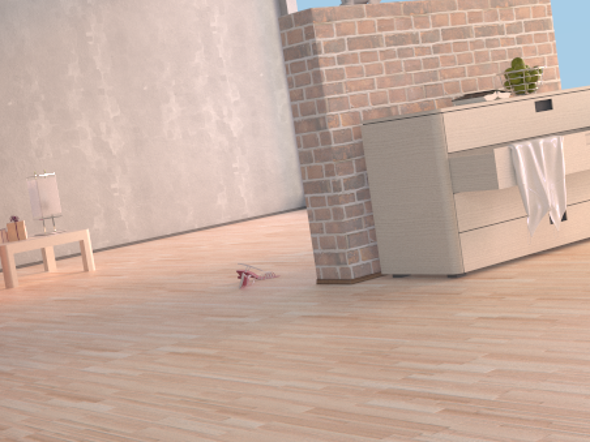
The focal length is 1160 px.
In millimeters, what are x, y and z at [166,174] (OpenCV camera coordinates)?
(-920, -335, 8254)

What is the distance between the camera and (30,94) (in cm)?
761

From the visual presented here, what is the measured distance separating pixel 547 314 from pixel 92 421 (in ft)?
4.30

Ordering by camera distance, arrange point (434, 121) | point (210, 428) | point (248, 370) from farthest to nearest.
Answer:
point (434, 121)
point (248, 370)
point (210, 428)

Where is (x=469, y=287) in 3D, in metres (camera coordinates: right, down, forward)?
(0.59, 0.23, 3.94)

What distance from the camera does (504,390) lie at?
2.48 m

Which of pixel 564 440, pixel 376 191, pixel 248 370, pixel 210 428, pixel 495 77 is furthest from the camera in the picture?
pixel 495 77

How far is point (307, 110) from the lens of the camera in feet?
14.7

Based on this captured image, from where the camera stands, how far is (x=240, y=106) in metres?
8.69

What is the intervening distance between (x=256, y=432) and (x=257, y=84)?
258 inches

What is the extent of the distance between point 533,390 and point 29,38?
5854mm

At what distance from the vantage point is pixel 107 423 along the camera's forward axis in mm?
2712

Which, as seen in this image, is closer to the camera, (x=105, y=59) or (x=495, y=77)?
(x=495, y=77)

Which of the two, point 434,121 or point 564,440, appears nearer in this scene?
point 564,440

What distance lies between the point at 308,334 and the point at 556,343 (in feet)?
2.87

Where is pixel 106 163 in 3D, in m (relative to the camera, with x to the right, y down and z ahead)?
(-1.30, -0.40, 7.95)

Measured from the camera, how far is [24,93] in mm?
7576

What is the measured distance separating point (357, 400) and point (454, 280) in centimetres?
163

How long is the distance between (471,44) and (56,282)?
104 inches

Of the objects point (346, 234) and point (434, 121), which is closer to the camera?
point (434, 121)

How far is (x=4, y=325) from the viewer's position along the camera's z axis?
4761mm

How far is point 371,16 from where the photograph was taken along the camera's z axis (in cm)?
455

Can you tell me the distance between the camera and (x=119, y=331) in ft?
13.5
